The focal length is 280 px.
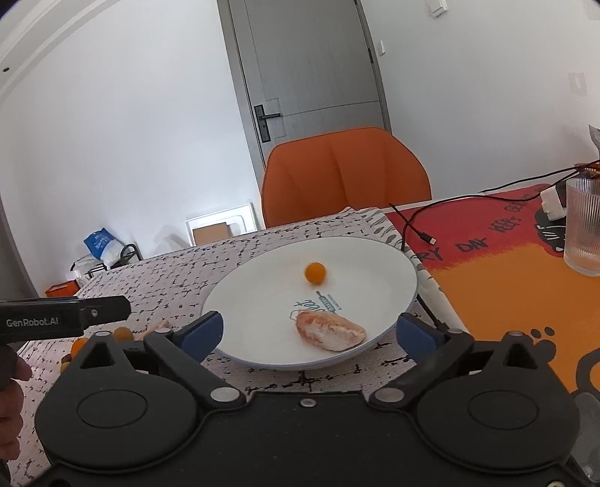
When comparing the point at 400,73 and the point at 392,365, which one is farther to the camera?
the point at 400,73

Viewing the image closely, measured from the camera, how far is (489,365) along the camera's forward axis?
0.060 metres

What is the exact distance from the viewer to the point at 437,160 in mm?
1163

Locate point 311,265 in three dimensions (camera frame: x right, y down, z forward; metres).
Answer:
(0.004, 0.019, 0.309)

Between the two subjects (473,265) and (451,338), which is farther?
(473,265)

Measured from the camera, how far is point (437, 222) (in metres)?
0.427

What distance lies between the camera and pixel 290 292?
31.1 centimetres

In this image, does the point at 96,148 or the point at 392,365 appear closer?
the point at 392,365

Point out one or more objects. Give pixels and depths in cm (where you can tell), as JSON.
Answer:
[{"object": "ribbed clear glass", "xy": [583, 228]}, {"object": "black cable", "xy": [421, 235]}, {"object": "orange chair", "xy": [345, 175], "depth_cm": 79.3}, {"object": "white plate", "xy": [255, 299], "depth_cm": 29.8}, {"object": "single small round fruit", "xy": [315, 272], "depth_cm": 30.5}]

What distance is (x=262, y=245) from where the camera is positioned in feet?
1.512

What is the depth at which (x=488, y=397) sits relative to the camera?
0.048 meters

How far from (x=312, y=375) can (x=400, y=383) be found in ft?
0.523

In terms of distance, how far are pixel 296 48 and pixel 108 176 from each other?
1529 millimetres

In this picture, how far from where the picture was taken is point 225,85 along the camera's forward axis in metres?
1.442

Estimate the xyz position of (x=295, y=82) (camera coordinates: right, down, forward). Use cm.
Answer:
(-7.6, -98.7, 146.5)

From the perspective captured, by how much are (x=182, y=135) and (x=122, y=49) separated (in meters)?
0.870

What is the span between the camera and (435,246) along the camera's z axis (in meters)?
0.357

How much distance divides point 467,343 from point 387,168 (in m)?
0.759
